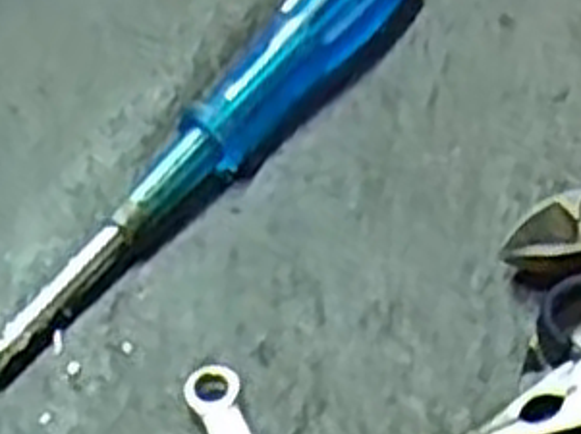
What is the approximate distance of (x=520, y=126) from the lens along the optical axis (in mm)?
402

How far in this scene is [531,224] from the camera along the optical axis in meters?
0.362

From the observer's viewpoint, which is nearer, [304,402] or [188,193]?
[304,402]

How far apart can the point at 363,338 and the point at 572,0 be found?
0.148 metres

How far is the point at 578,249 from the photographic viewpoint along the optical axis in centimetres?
35.0

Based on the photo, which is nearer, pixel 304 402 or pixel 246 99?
pixel 304 402

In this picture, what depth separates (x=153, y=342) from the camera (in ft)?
1.204

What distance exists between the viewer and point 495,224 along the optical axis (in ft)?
1.241

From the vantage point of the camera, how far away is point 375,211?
0.391 meters

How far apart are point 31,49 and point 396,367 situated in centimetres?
18.3

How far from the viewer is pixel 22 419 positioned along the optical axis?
35.4 cm

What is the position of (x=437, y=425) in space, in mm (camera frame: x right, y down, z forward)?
(37, 52, 337)

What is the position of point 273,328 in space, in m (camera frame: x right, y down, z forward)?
(-0.005, 0.030, 0.365)

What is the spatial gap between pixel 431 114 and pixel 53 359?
0.447 ft

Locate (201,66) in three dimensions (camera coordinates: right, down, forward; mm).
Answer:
(-28, -48, 447)

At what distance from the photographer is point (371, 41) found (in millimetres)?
449

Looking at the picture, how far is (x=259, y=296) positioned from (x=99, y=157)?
0.259 ft

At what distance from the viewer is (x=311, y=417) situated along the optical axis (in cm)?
34.4

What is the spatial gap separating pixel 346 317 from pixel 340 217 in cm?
3.8

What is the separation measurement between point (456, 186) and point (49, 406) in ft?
0.425
